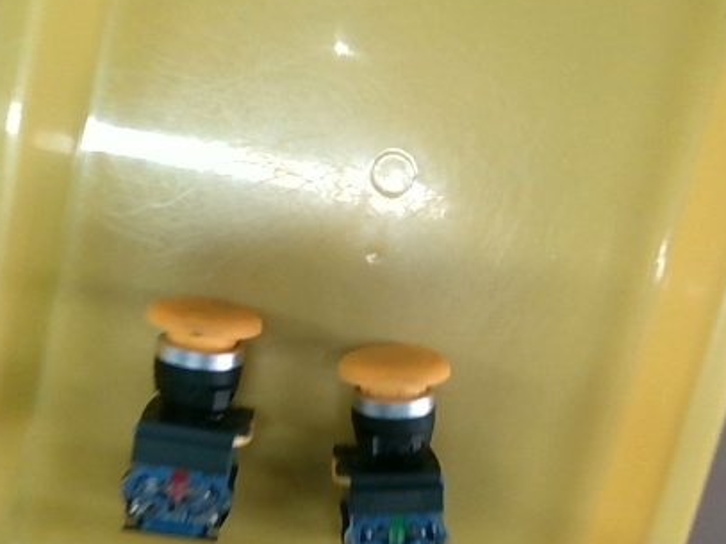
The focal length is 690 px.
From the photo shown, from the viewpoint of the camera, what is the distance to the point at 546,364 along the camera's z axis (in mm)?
265

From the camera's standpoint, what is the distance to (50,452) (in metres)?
0.247

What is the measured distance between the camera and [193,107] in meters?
0.243

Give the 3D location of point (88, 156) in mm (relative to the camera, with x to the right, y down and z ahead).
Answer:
(-95, -40, 240)

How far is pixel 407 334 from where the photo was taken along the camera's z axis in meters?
0.258

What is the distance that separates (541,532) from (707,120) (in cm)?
17.0

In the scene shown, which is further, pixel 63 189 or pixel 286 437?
pixel 286 437

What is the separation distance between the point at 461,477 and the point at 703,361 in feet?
0.324

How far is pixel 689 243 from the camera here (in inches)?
10.22

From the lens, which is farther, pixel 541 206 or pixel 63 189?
pixel 541 206

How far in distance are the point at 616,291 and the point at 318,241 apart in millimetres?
115

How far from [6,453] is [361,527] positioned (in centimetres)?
12.9

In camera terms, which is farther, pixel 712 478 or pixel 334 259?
pixel 712 478

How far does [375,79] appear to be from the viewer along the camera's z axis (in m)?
0.249

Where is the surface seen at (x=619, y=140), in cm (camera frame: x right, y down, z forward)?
(9.5, -4.8, 26.0)

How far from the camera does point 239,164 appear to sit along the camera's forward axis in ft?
0.809

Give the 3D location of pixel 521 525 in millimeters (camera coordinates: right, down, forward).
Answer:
(63, 101, 270)

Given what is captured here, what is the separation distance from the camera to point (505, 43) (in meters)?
0.253

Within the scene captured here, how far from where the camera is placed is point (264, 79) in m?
0.245

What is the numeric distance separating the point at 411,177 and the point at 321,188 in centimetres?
3.2

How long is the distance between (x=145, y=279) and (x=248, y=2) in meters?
0.102
